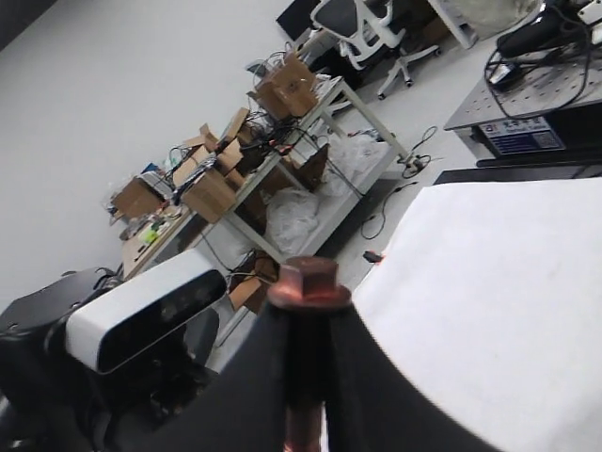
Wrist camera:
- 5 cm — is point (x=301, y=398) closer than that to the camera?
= no
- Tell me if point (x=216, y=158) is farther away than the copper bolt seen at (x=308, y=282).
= yes
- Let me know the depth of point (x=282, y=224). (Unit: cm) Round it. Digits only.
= 257
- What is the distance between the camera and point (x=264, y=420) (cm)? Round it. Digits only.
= 7
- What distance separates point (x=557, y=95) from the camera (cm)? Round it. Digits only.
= 63
